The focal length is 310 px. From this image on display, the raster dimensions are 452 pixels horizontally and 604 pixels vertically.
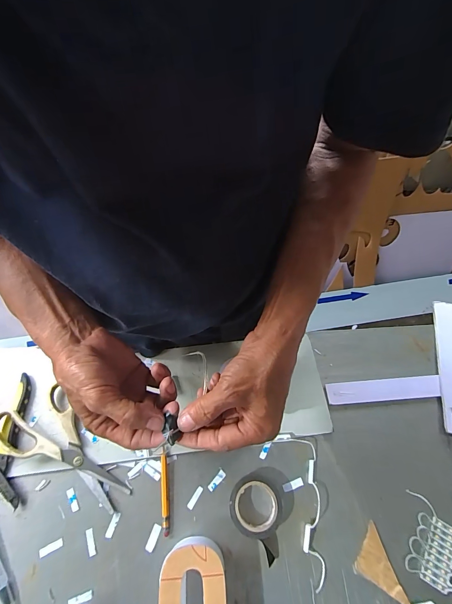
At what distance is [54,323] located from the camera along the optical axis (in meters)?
0.298

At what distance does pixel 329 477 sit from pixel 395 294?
1.218 meters

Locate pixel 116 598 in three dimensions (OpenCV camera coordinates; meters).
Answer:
(-0.116, 0.313, 0.324)

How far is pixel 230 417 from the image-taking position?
0.316 m

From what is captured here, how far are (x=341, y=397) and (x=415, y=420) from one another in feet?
0.326

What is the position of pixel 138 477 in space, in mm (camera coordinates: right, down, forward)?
(-108, 216, 377)

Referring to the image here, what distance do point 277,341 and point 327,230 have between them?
0.124 meters

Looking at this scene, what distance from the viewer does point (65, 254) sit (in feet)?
0.899

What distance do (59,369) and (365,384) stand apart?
382mm

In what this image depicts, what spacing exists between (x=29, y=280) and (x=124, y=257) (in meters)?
0.118

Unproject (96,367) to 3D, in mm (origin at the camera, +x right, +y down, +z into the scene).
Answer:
(-120, 61, 284)

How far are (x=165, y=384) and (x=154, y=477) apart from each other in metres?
0.155

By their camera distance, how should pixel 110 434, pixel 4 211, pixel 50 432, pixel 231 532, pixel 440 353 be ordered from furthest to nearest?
pixel 440 353, pixel 50 432, pixel 231 532, pixel 110 434, pixel 4 211

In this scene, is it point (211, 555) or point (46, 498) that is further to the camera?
point (46, 498)

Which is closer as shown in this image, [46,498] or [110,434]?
[110,434]

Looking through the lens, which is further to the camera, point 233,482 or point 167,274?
point 233,482

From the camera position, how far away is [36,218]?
26.5 centimetres

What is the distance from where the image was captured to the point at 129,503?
0.364m

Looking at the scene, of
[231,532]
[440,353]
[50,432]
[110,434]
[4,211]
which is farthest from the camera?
[440,353]

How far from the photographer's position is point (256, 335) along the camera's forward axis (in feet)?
0.948

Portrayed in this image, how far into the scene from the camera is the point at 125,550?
34.3 centimetres

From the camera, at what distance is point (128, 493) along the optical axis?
36.9cm

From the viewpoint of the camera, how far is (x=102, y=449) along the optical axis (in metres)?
0.388
